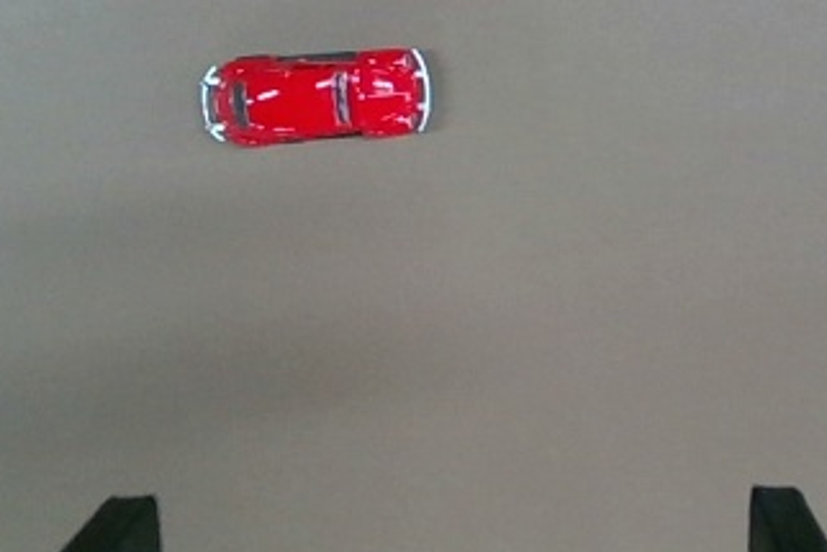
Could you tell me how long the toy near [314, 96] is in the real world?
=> Approximately 4.7 inches
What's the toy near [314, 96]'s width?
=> Approximately 1.6 inches
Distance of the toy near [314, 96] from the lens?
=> Approximately 19.7 inches
